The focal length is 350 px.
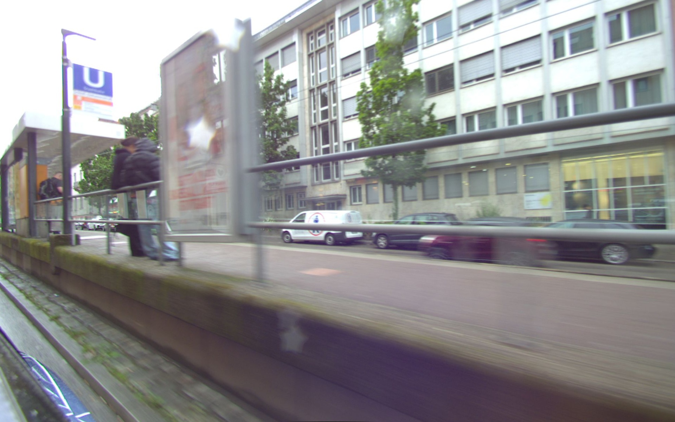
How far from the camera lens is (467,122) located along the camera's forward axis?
61.2 inches

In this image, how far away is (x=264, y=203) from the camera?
8.76 ft

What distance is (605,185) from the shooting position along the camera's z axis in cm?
127

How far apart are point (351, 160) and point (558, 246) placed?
9435 mm

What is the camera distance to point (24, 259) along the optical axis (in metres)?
8.92

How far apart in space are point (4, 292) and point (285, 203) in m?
7.41

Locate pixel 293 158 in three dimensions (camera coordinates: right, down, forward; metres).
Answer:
(-0.27, -0.35, 2.43)

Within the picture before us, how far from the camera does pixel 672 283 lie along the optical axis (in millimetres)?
7013

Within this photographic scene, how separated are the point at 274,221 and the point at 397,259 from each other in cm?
940

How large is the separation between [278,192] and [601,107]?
1.87 meters

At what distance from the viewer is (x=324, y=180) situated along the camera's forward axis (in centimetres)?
221

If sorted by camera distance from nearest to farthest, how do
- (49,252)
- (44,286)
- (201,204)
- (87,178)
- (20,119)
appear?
(201,204) → (49,252) → (44,286) → (20,119) → (87,178)

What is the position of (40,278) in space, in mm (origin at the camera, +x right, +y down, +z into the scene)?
(-6207, 1414, 7466)

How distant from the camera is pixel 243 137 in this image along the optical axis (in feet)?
9.06

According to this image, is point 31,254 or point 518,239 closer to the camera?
point 31,254

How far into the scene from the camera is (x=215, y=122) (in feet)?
9.71

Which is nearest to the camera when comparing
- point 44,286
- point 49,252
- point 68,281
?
point 68,281

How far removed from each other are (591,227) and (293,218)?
1479 mm

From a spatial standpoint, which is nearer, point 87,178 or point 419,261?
point 419,261

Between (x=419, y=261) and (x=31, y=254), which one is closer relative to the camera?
(x=31, y=254)

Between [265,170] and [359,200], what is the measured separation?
0.96 meters

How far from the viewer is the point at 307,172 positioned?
7.58 feet

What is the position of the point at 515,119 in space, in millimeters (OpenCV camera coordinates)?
(739, -354, 1412)
